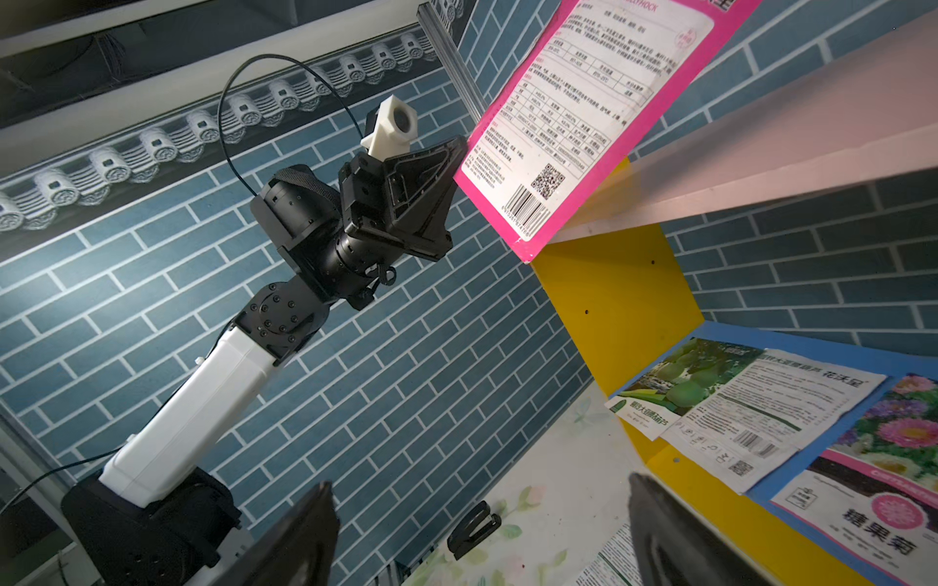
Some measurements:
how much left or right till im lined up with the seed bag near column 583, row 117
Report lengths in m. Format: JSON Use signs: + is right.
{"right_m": 0.065}

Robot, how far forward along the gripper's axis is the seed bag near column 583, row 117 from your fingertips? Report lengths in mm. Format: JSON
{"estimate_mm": 165}

